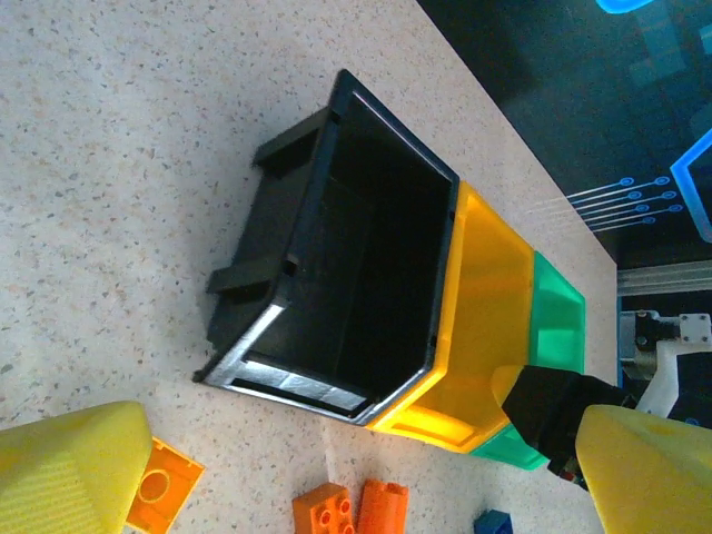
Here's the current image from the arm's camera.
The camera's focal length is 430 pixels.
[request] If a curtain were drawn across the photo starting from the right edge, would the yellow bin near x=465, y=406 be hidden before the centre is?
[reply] yes
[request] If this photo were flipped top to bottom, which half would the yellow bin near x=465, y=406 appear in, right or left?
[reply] right
